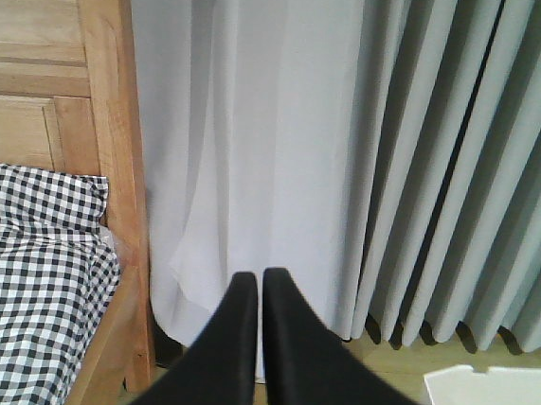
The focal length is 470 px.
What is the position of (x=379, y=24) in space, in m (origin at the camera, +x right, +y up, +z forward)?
(0.208, 0.342, 0.897)

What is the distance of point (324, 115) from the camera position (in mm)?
891

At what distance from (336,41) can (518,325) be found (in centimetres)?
99.7

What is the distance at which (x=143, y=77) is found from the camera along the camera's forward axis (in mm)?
873

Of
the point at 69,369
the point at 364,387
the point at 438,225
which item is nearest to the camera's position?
the point at 364,387

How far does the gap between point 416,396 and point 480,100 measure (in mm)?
745

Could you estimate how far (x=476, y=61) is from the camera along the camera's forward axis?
92.2cm

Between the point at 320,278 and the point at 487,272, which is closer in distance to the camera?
the point at 320,278

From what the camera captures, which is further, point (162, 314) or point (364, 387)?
point (162, 314)

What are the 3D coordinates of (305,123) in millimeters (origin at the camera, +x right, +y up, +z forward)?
(68, 152, 901)

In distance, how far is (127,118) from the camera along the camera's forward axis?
0.79 metres

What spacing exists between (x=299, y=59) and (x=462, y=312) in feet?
2.82

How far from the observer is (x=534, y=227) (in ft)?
3.70

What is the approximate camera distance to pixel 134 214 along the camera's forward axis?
0.89 meters

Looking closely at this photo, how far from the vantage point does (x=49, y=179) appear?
826mm

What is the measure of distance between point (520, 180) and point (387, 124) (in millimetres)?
381

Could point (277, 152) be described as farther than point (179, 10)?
Yes

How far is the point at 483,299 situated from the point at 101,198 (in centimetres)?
102.4

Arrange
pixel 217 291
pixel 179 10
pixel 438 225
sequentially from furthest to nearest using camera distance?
pixel 438 225, pixel 217 291, pixel 179 10

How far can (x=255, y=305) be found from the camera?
0.323ft

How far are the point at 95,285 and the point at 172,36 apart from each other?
1.526 feet

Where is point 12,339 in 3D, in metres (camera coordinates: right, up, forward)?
(-0.336, -0.178, 0.615)

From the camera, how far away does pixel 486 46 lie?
912mm
